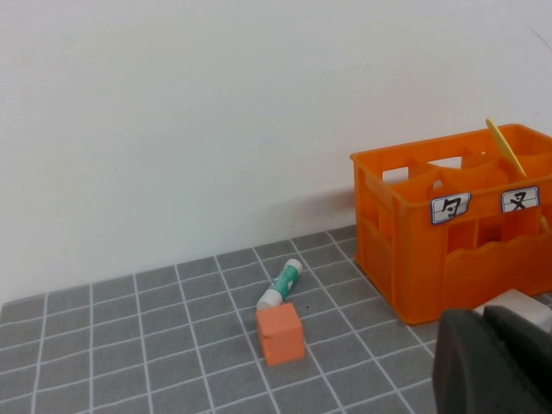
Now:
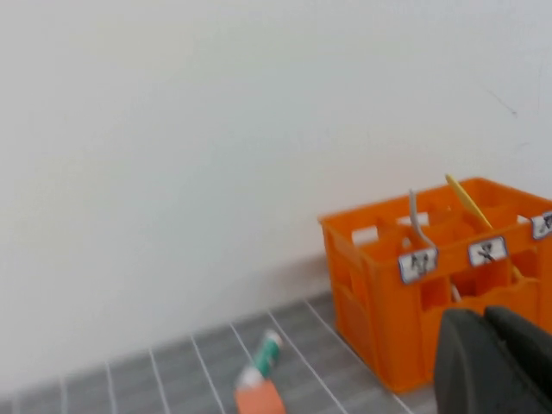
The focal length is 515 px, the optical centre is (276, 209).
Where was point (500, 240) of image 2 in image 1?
[534, 189]
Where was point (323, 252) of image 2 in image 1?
[350, 188]
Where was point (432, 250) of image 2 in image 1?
[466, 194]
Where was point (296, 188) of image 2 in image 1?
[329, 120]
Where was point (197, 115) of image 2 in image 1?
[237, 34]
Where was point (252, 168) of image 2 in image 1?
[287, 96]
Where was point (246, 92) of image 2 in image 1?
[289, 14]
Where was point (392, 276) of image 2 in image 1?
[423, 216]
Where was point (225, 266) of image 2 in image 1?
[252, 192]
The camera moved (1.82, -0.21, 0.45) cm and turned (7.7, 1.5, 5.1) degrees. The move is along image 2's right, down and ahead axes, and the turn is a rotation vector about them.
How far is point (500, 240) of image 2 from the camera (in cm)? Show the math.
Match in image 1: (534, 189)
Lens distortion: small
With the camera's turn undone = (534, 189) rotated by (-7.7, -1.5, -5.1) degrees = (518, 236)
Parallax in x = 518 - 500 = 18 px
Pixels from centre = 518 - 276 = 242 px
Depth = (focal length * move right - pixels from centre * move ahead) / parallax = (515 * 1.82 - 242 * 0.45) / 18 = (937.3 - 108.9) / 18 = 828.4 / 18 = 46.0 cm
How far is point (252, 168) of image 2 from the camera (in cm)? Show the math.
Match in image 1: (287, 96)
Lens distortion: small
With the camera's turn undone = (287, 96) rotated by (-7.7, -1.5, -5.1) degrees = (267, 167)
Parallax in x = 267 - 252 = 15 px
Pixels from centre = 267 - 276 = -9 px
Depth = (focal length * move right - pixels from centre * move ahead) / parallax = (515 * 1.82 - (-9) * 0.45) / 15 = (937.3 - (-4.05)) / 15 = 941.35 / 15 = 62.8 cm
